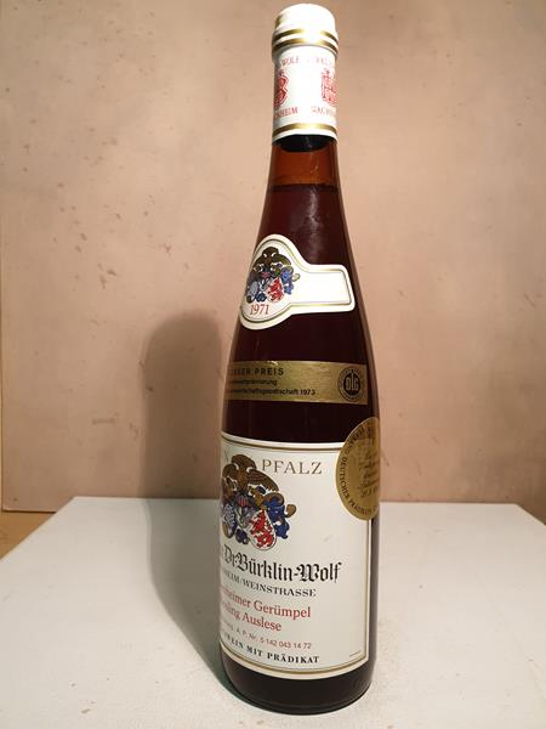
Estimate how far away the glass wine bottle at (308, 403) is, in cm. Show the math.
Endpoints: (299, 4), (299, 714)
Actual size ≈ 34.8 cm
Size in the image = 714 - 4 = 710 px
Focal length ≈ 550 px
Depth = focal length · actual size / size in the image = 550 · 34.8 / 710 = 27.0 cm
